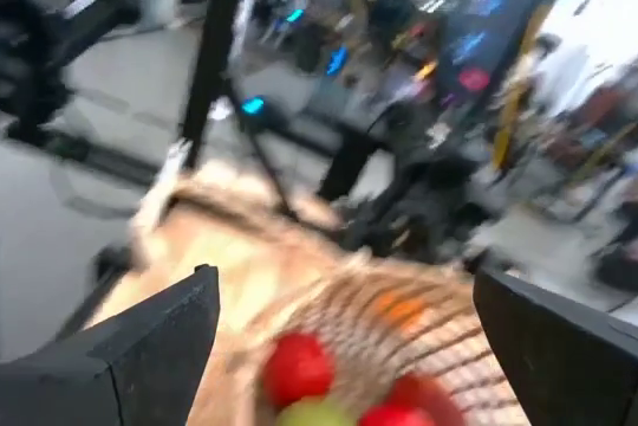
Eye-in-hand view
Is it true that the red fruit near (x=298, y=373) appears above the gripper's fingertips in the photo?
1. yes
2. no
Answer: 2
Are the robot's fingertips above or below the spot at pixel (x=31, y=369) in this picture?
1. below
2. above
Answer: 2
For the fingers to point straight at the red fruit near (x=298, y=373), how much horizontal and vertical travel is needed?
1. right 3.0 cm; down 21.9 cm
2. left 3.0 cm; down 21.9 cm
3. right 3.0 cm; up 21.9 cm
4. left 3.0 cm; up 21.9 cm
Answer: 2
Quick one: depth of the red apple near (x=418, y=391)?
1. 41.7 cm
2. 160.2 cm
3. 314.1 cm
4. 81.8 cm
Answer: 1
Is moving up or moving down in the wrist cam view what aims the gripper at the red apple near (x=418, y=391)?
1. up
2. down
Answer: 2
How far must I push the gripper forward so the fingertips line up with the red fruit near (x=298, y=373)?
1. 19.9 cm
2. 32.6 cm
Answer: 1
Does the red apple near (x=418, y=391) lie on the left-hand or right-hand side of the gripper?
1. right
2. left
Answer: 1
